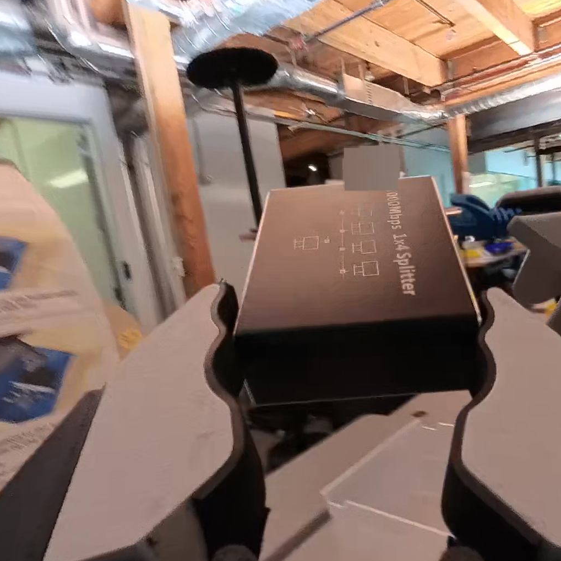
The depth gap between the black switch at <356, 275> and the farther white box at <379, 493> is 15.6 in.
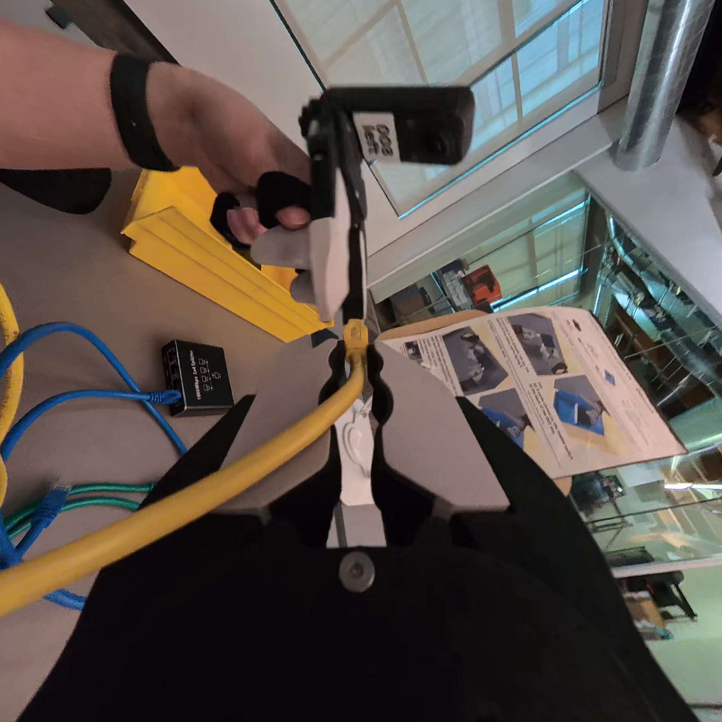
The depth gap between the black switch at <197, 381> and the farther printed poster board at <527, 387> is 5.7 in.
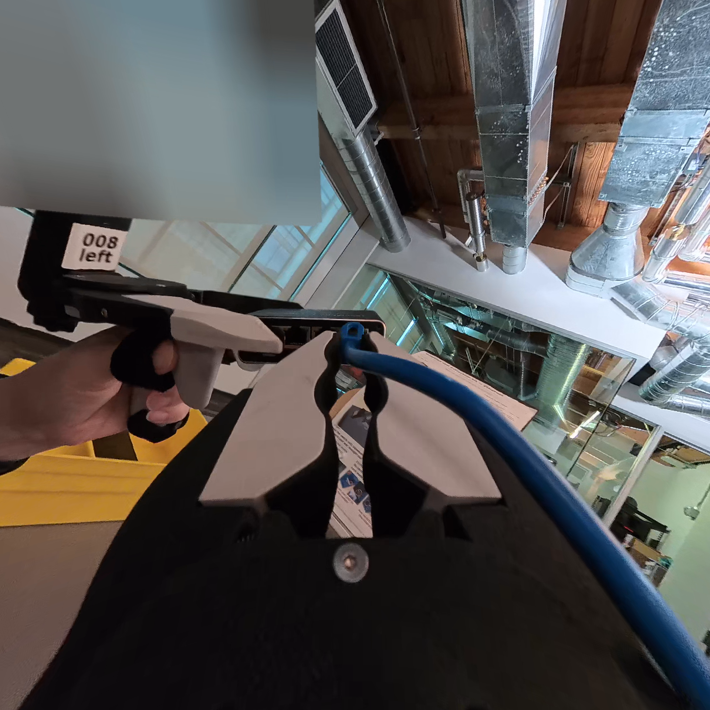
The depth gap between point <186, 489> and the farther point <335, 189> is 135.7 in.
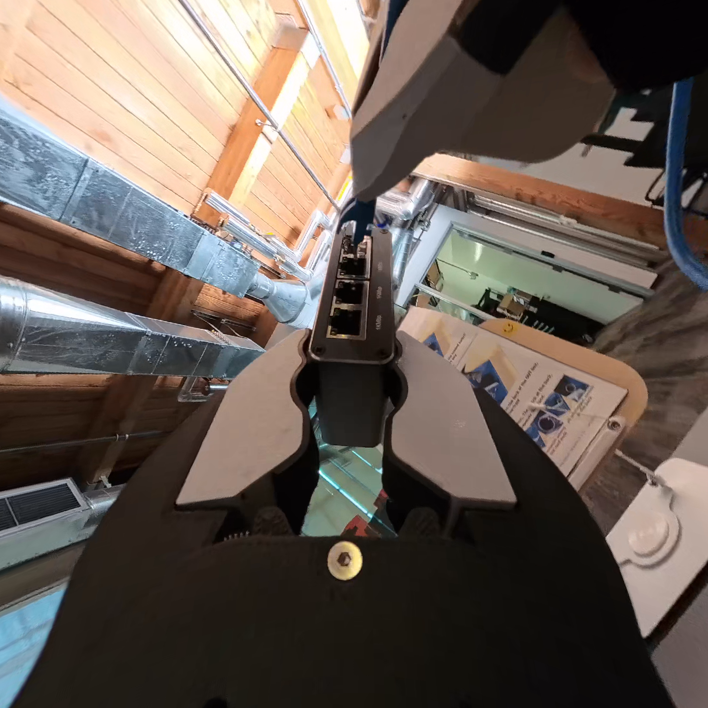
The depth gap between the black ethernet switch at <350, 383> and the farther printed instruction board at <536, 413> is 12.5 in.
